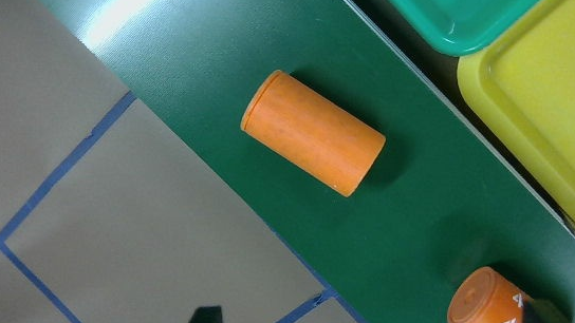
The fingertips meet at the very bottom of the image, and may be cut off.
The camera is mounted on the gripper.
The arm brings its fingertips to the plain orange cylinder at (305, 128) by translating the gripper 1.1 inches to the left, 2.0 inches up and 5.5 inches forward.
